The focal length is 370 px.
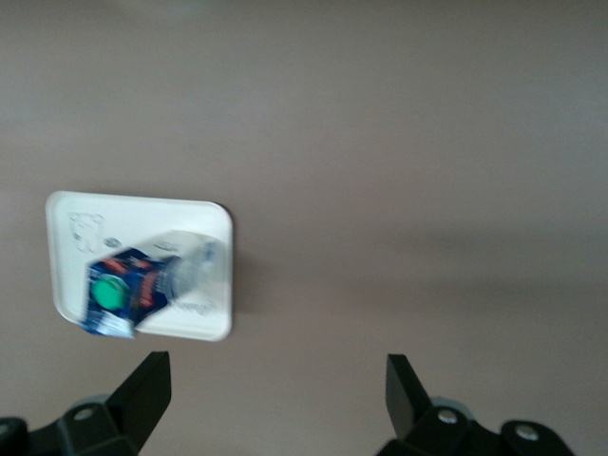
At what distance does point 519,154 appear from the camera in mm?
474

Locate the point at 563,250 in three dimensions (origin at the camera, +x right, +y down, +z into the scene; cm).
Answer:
(34.3, 2.8, 48.6)

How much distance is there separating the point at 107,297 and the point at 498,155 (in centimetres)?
49.7

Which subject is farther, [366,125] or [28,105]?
[28,105]

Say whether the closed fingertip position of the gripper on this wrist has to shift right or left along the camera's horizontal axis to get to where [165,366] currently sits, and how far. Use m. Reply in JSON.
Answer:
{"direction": "left", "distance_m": 0.046}

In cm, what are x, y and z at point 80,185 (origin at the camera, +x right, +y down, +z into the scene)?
(-36.0, -7.0, 58.0)

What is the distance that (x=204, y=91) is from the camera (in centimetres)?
52.5

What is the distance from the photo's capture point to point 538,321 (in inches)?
19.97

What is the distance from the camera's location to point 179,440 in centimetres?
63.9

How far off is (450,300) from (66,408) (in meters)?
0.70

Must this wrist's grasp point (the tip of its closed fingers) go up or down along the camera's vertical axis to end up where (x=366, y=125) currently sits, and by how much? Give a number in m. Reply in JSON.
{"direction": "up", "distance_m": 0.200}

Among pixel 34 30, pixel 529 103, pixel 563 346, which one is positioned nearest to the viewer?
pixel 529 103

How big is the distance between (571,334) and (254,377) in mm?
470

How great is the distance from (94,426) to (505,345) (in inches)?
21.76

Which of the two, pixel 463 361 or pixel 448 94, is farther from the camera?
pixel 463 361

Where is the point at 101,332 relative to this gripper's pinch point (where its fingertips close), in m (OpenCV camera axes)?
(-0.209, 0.050, 0.226)

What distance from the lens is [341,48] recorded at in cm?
48.6

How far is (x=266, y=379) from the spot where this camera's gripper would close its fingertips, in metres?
0.47

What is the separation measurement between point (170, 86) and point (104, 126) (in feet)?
0.41

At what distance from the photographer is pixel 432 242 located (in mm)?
511

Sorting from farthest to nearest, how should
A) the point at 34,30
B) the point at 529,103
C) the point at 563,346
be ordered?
the point at 34,30, the point at 563,346, the point at 529,103

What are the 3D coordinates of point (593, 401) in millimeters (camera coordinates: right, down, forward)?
(404, 243, 515)

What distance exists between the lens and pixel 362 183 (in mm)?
513

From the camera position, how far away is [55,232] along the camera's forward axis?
1.953 feet

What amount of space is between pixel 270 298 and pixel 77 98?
1.395 ft

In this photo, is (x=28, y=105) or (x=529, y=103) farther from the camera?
(x=28, y=105)

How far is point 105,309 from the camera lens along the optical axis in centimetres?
38.3
